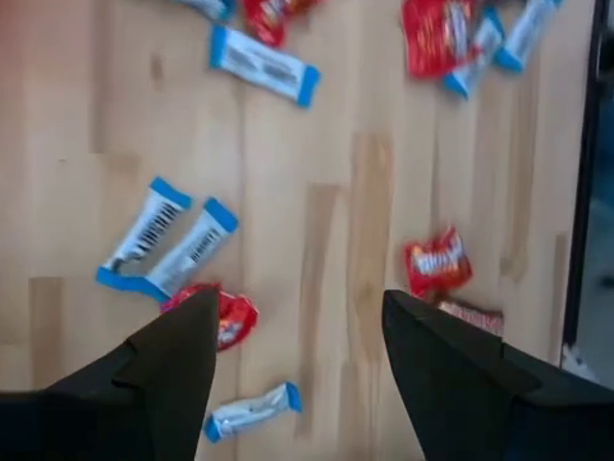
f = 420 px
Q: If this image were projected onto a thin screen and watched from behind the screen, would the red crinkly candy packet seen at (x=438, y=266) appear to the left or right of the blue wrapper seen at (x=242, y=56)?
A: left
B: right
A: A: left
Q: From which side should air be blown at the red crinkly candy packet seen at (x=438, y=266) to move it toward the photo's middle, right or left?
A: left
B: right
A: B: right
